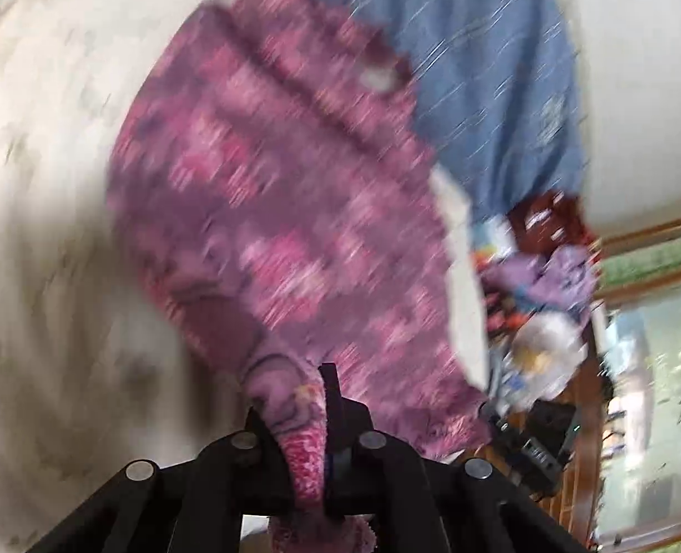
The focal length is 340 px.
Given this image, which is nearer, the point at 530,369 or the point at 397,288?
the point at 397,288

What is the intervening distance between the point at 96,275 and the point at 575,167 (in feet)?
3.319

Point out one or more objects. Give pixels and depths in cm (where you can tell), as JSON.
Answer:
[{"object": "purple floral garment", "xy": [280, 188], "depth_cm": 18.6}, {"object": "blue striped cloth", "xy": [479, 49], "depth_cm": 43.2}, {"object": "cream leaf-print bedspread", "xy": [1, 188]}]

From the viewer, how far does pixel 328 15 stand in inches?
12.42

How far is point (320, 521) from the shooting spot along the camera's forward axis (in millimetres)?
65

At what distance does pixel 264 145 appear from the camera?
0.181m

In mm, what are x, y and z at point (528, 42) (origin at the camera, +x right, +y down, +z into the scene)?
(339, -408, 422)

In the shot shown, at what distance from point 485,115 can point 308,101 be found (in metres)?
0.454

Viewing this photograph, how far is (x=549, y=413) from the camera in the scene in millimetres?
344

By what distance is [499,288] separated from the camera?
75.9 centimetres

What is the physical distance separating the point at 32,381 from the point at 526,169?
864mm

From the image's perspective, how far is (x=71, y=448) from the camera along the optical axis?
0.084m

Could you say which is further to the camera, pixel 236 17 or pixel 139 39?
pixel 236 17

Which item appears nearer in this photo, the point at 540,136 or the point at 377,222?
the point at 377,222

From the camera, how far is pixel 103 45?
11.0 cm

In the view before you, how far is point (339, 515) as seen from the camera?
2.52 inches

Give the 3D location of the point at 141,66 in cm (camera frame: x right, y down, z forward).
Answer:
(-10.2, -11.2, 13.1)

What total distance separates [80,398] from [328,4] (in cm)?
46.6
